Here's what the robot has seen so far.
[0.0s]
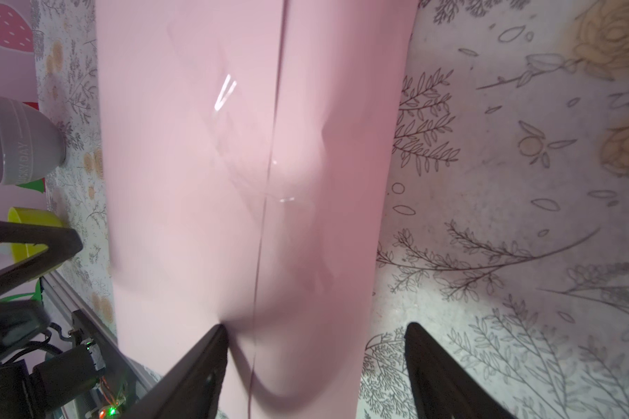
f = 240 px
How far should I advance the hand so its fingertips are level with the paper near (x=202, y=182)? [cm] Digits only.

1.6

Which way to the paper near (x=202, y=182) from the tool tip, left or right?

left

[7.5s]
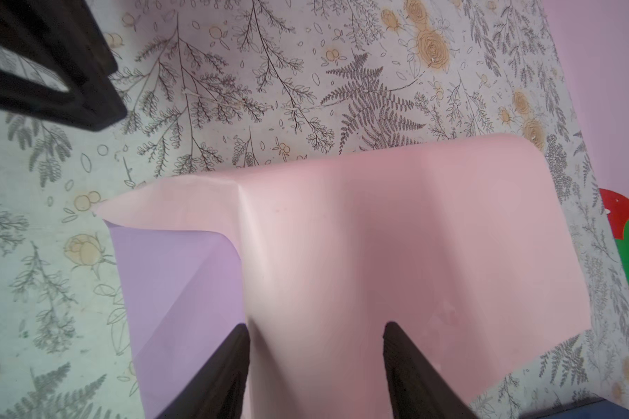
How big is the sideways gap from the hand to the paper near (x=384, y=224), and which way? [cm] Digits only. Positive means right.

3.5

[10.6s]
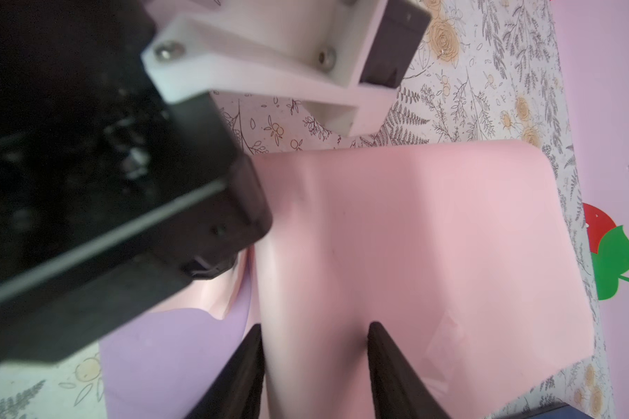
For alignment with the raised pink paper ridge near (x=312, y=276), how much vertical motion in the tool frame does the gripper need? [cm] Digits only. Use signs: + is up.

2.2

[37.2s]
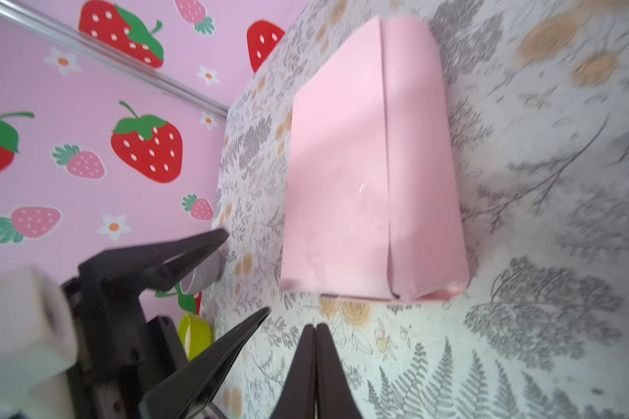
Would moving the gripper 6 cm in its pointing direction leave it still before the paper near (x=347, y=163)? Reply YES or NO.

YES

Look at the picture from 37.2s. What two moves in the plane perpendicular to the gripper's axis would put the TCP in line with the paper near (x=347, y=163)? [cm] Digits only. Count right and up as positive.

(2.5, 3.4)

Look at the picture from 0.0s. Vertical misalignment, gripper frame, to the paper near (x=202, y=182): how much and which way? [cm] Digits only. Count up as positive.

5.6

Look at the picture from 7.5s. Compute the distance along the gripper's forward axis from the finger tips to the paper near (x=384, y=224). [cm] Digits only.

3.9

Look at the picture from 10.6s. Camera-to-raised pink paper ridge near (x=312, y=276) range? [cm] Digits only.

9.3

